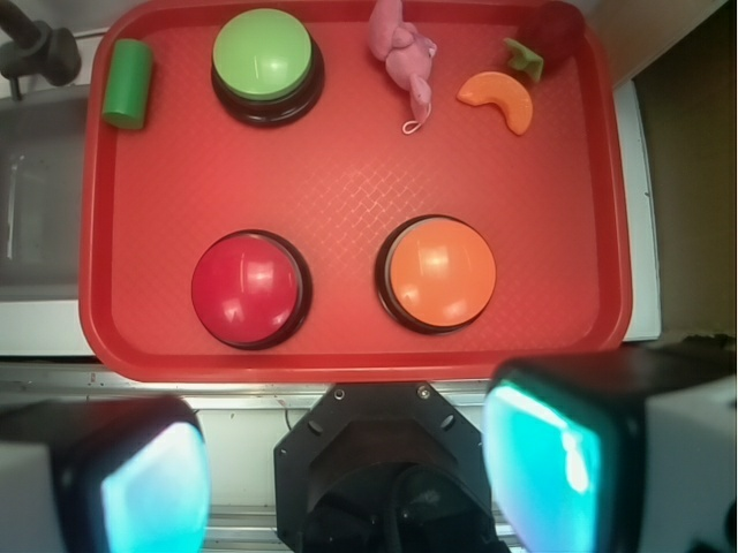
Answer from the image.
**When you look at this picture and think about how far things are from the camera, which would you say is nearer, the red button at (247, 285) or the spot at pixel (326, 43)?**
the red button at (247, 285)

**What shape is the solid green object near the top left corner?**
It is shaped like a cylinder.

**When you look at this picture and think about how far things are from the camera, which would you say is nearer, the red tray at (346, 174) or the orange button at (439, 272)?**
the orange button

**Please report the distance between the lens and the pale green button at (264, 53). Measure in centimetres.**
25.7 cm

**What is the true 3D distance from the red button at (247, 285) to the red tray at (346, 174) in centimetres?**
11.2 cm

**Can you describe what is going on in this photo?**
A red tray seen from above holds three domed buttons in green, red and orange, along with a green cylinder, a pink soft toy, a curved orange piece and a dark red object with a green top. A grey sink is partly visible on the left. The gripper's dark fingers, with glowing blue-green surfaces, reach in from the bottom.

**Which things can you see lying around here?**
Three buttons, a green cylinder, a pink soft toy, a curved orange piece, a dark red object with a green top

